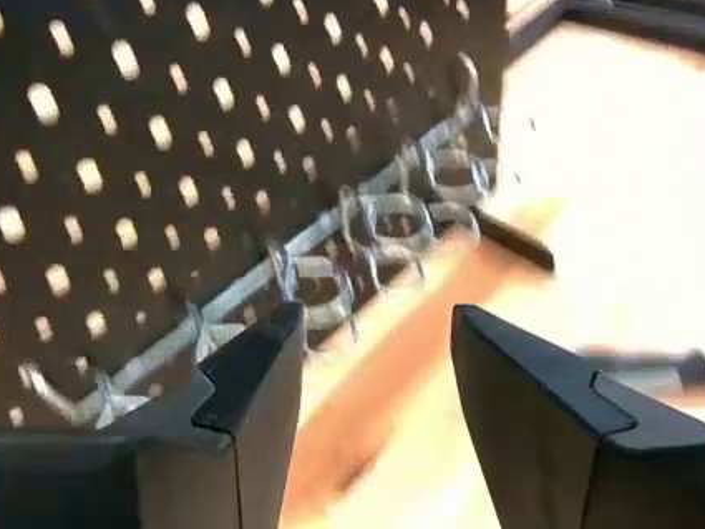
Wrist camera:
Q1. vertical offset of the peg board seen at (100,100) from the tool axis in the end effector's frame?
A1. Up by 39 millimeters

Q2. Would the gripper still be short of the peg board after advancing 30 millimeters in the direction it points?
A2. Yes

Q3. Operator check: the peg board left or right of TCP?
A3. Left

